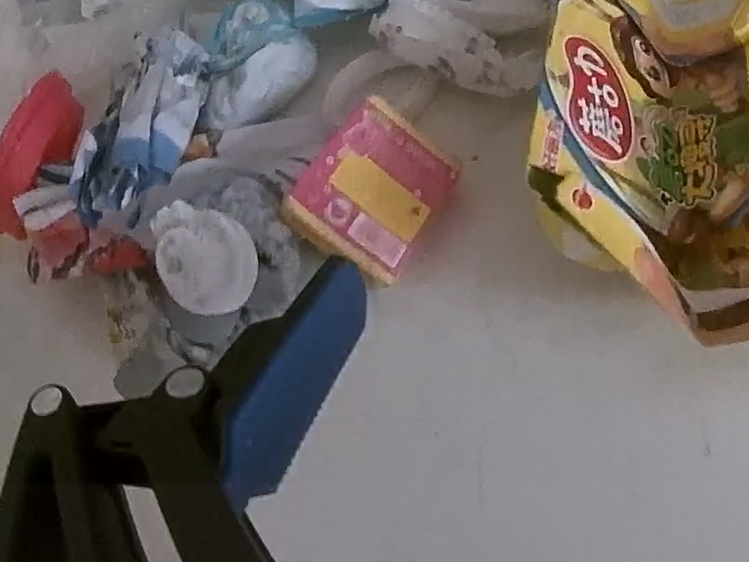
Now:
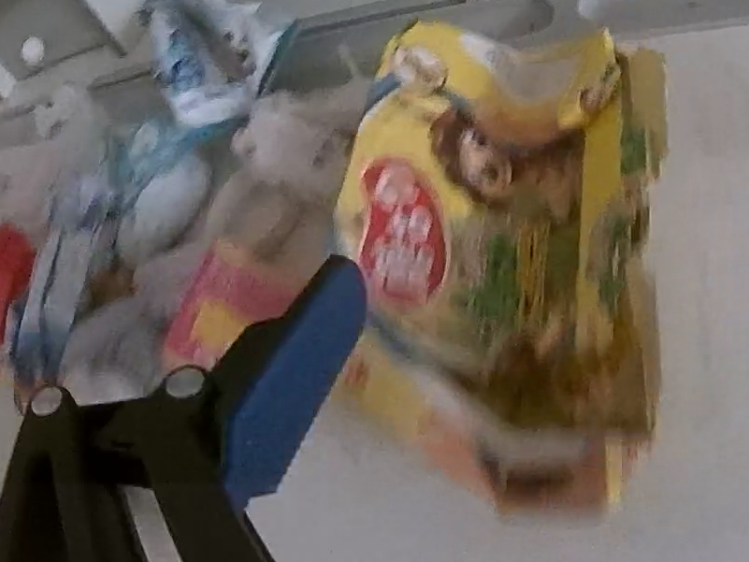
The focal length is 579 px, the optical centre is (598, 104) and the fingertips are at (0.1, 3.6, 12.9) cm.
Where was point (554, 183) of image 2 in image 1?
[716, 86]
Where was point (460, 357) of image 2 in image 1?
[648, 211]
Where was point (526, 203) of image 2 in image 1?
[688, 101]
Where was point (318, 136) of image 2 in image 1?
[467, 30]
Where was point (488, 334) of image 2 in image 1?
[664, 198]
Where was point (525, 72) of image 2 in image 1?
[672, 8]
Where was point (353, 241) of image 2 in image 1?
[561, 92]
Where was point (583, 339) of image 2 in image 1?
out of view
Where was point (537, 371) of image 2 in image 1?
[708, 232]
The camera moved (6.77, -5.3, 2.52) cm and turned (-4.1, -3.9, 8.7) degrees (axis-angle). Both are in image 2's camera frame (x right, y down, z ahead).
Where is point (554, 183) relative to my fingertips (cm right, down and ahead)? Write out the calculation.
Same point in image 1: (716, 86)
Lens distortion: small
With the camera's turn undone = (716, 86) rotated by (4.1, 3.9, -8.7) degrees = (751, 23)
Shift in x = 751 - 554 = 197 px
Pixels from centre = 751 - 598 = 153 px
Depth = (focal length · move right - pixels from centre · move ahead) / shift = (579 · 6.77 - 153 · 2.52) / 197 = (3919.83 - 385.56) / 197 = 3534.27 / 197 = 17.9 cm
Right of the camera = (x - centre x) · depth / focal length = (554 - 598) · 17.9 / 579 = -1.4 cm
Down from the camera = (y - centre y) · depth / focal length = (183 - 104) · 17.9 / 579 = 2.4 cm
Offset = (right, down, depth) - fingertips = (-1.4, 2.4, 17.9) - (0.1, 3.6, 12.9) = (-1.5, -1.2, 5.0) cm
Between the fingers? no
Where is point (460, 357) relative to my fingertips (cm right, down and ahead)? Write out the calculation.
Same point in image 1: (648, 211)
Lens distortion: significant, but it mostly cancels in the depth
With the camera's turn undone = (648, 211) rotated by (4.1, 3.9, -8.7) degrees = (700, 158)
Shift in x = 700 - 460 = 240 px
Pixels from centre = 700 - 598 = 102 px
Depth = (focal length · move right - pixels from centre · move ahead) / shift = (579 · 6.77 - 102 · 2.52) / 240 = (3919.83 - 257.04) / 240 = 3662.79 / 240 = 15.3 cm
Right of the camera ≈ -4.0 cm
Down from the camera ≈ 7.3 cm
Offset = (right, down, depth) - fingertips = (-4.0, 7.3, 15.3) - (0.1, 3.6, 12.9) = (-4.1, 3.7, 2.4) cm
Between the fingers? no
